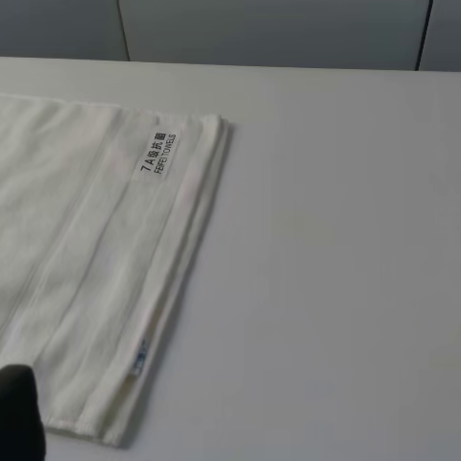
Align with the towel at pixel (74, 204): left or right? left
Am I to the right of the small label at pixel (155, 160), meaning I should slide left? yes
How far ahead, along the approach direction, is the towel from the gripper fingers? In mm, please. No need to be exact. 381 millimetres
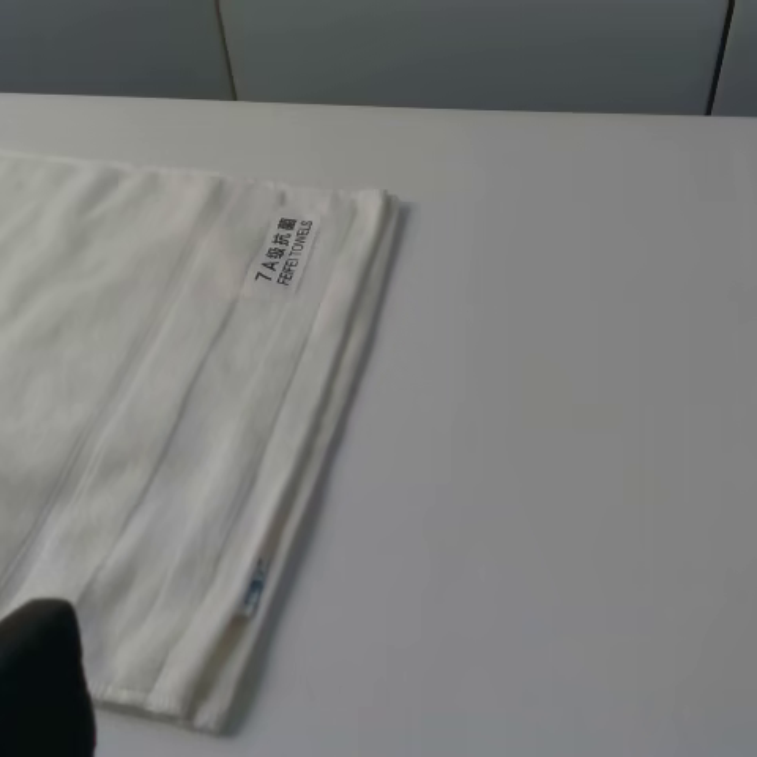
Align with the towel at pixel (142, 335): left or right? left
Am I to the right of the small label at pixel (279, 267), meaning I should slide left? yes
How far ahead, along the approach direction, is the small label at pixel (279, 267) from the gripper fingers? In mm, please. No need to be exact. 426 millimetres
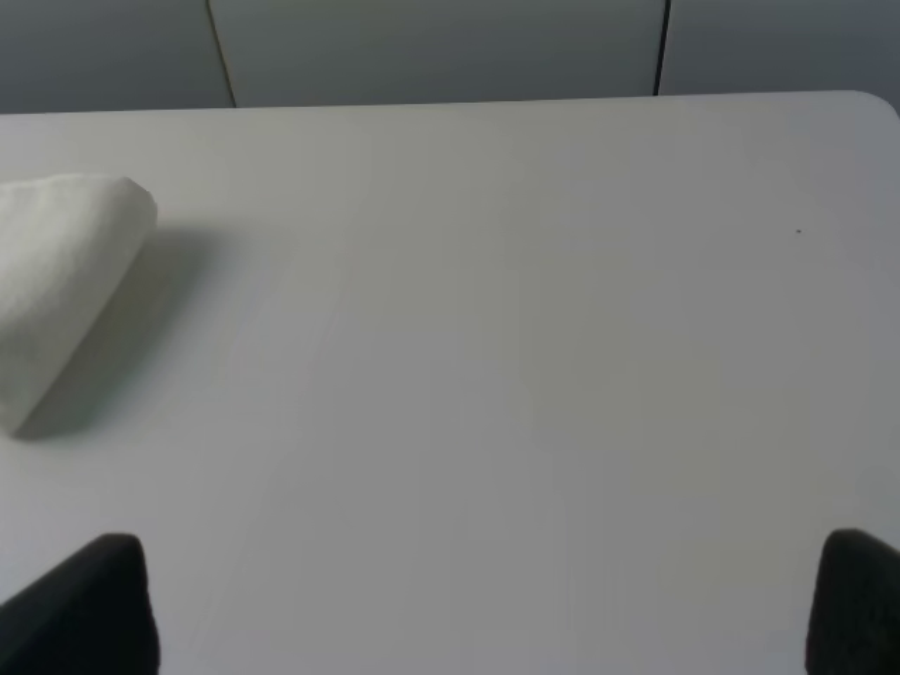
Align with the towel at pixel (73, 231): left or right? left
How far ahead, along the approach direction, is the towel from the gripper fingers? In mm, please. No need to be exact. 373 millimetres
